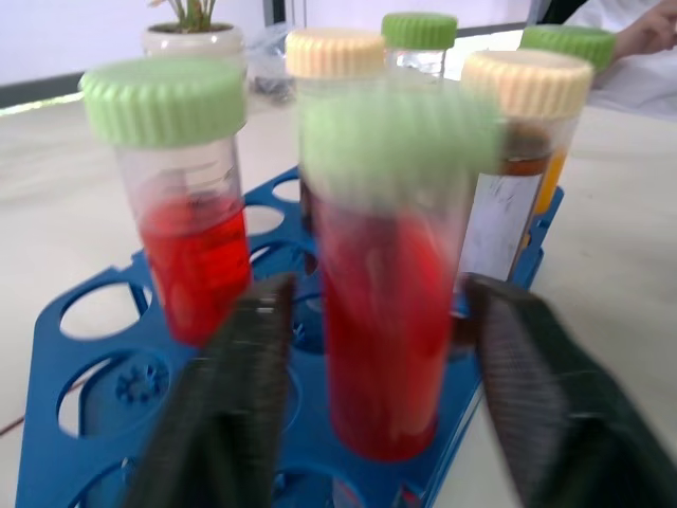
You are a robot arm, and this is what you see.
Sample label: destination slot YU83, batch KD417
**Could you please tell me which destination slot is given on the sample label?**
Slot YU83

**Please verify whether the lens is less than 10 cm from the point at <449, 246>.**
Yes.

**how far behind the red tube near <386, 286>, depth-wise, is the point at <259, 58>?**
47.1 cm.

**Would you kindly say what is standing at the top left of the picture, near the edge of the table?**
It is a potted plant.

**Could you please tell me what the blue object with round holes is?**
A tube rack

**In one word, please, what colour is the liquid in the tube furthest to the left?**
Red

